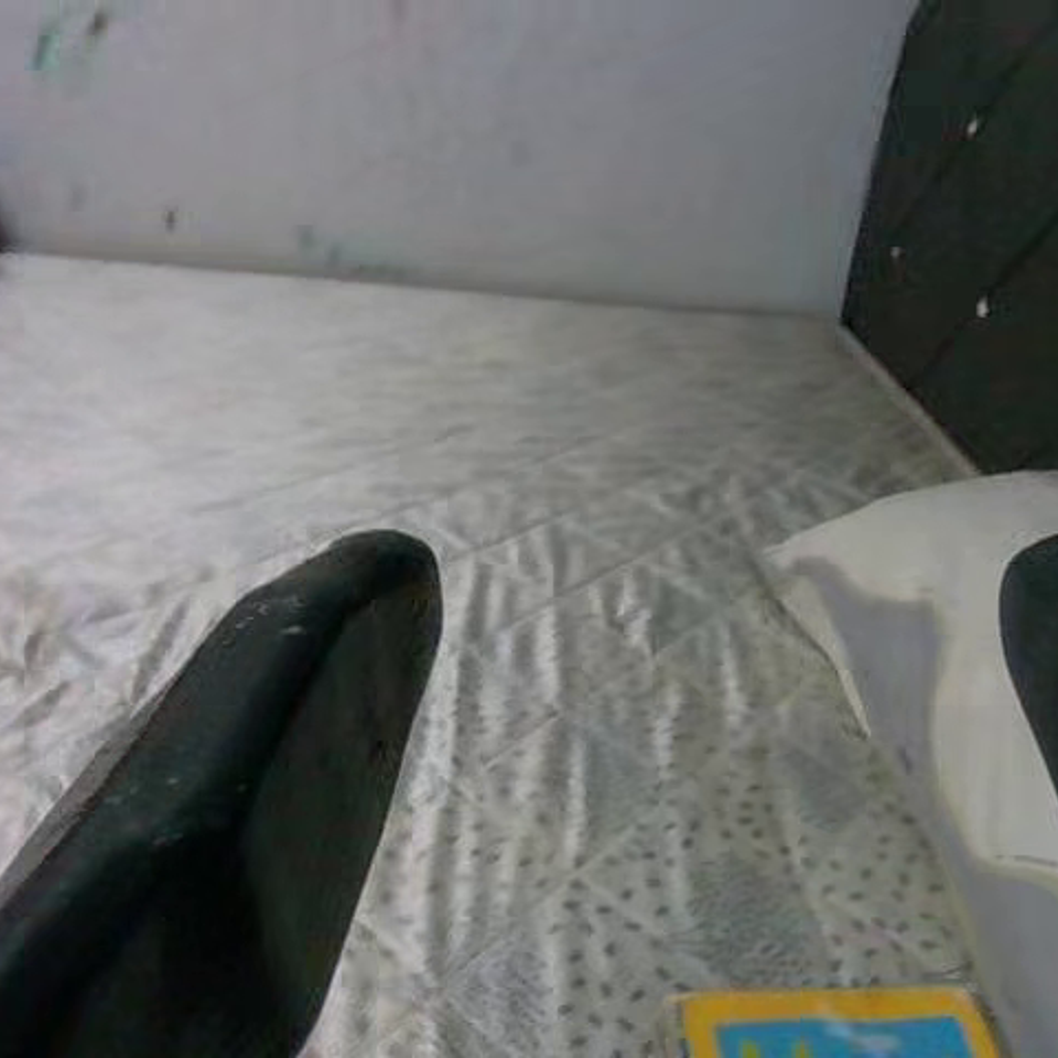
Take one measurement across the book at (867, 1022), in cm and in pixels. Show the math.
Actual size ≈ 16.7 cm
Endpoints: (673, 1022), (986, 1022)
Apparent size = 986 - 673 = 313 px
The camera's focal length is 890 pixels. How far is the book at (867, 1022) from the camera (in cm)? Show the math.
Distance = focal length × actual size / apparent size = 890 × 16.7 / 313 = 47.5 cm
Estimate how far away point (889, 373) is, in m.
1.266
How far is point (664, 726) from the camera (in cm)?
62.4
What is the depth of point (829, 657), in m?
0.693
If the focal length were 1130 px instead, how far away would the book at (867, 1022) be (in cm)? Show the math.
Distance = focal length × actual size / apparent size = 1130 × 16.7 / 313 = 60.3 cm
